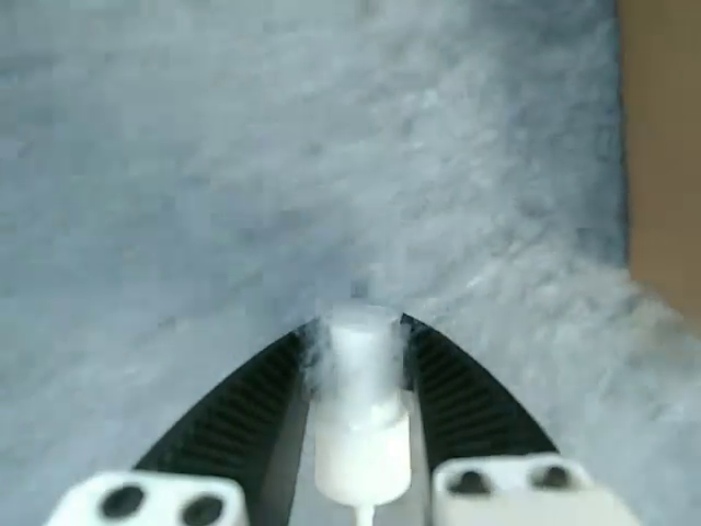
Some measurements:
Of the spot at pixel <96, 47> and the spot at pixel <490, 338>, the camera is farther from the spot at pixel <490, 338>.
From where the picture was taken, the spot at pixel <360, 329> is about 11.9 cm away.
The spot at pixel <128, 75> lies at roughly 11.6 cm from the camera.
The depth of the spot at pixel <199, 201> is 12.6 cm.
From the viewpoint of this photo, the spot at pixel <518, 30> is 10.8 cm away.
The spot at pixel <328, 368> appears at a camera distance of 12.2 cm.
